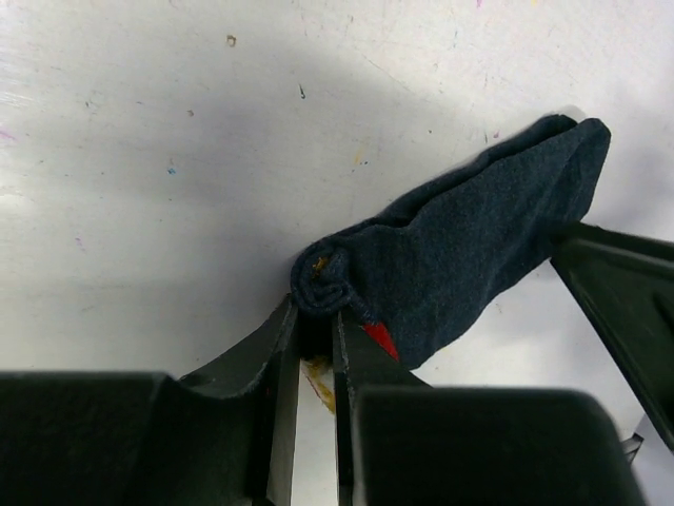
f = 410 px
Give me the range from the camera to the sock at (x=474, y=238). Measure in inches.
I'd say 7.2 inches.
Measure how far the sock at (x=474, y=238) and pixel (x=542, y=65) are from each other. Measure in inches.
Best guess: 3.3 inches.
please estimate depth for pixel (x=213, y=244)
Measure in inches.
Close to 5.3 inches.
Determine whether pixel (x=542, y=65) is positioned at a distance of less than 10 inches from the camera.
yes
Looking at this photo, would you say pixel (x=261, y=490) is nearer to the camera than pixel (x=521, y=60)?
yes
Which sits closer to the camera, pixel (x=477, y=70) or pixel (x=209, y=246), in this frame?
Pixel (x=209, y=246) is closer to the camera.
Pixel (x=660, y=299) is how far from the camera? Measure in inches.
The depth is 5.7 inches.
